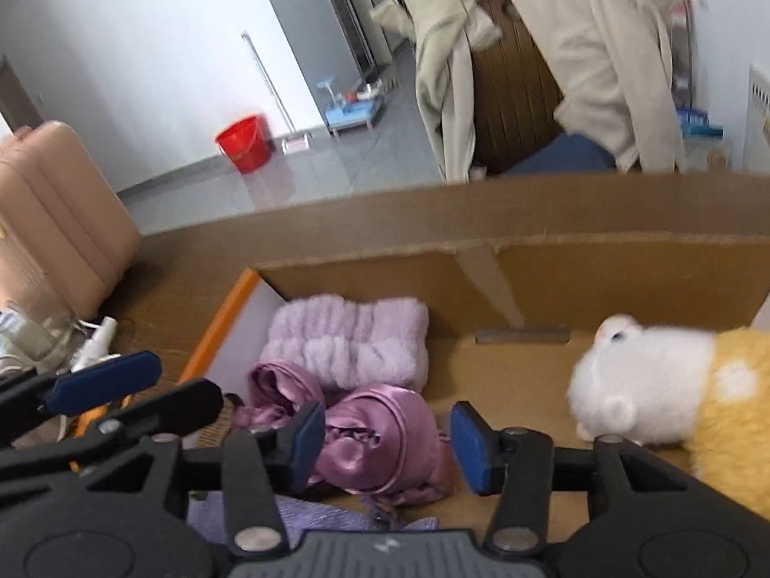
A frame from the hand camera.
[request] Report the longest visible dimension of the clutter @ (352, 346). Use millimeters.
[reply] Roughly 93 mm.
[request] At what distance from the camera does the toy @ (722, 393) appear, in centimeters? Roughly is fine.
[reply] Roughly 14 cm.
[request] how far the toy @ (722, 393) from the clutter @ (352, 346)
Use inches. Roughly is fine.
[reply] Roughly 8 in.
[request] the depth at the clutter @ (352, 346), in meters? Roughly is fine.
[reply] Roughly 0.25 m.
